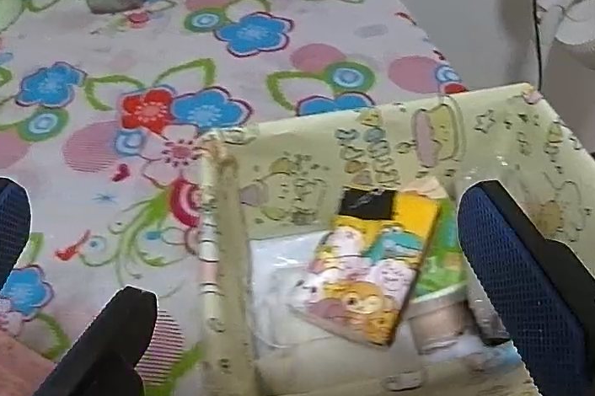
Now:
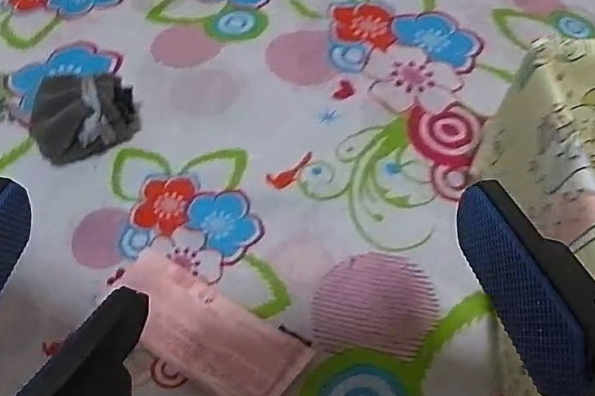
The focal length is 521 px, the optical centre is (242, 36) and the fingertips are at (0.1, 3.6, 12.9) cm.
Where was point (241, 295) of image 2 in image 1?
[34, 343]
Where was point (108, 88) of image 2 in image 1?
out of view
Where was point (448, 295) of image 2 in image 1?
[191, 334]
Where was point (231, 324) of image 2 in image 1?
[27, 364]
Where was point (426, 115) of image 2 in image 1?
[187, 185]
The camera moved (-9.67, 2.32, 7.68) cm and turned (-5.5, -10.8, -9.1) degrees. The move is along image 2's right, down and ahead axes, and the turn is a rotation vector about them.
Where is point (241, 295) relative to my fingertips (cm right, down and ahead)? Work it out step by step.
In image 1: (34, 343)
Lens distortion: too large to triangulate
Depth by eye ≈ 21.4 cm
Right of the camera ≈ -0.1 cm
Down from the camera ≈ 11.7 cm
From the fingertips = (right, down, depth) − fingertips = (-0.1, 11.7, 21.4) − (0.1, 3.6, 12.9) = (-0.2, 8.1, 8.5) cm
Between the fingers? no
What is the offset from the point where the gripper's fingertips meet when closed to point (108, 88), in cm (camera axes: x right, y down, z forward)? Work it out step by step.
In image 1: out of view, so can't triangulate
Depth by eye ≈ 29.0 cm
Right of the camera ≈ -7.7 cm
Down from the camera ≈ 2.9 cm
From the fingertips = (right, down, depth) − fingertips = (-7.7, 2.9, 29.0) − (0.1, 3.6, 12.9) = (-7.8, -0.7, 16.1) cm
Between the fingers? no
